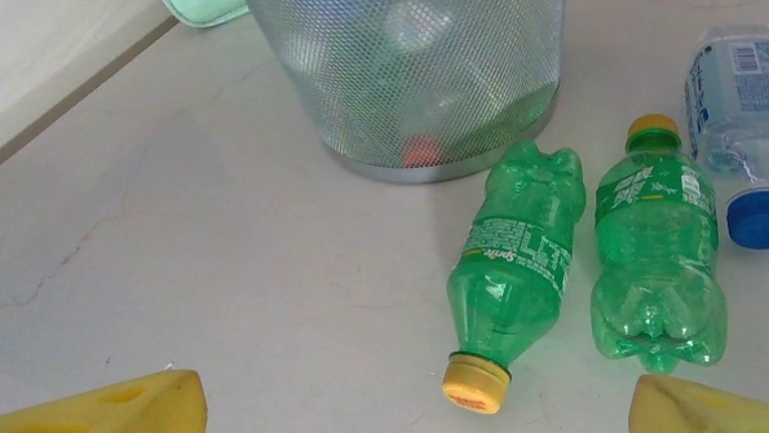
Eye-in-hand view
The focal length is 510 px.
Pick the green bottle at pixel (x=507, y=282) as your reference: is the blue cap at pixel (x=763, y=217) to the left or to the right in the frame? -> Right
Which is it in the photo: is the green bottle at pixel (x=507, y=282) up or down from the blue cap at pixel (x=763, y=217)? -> Down
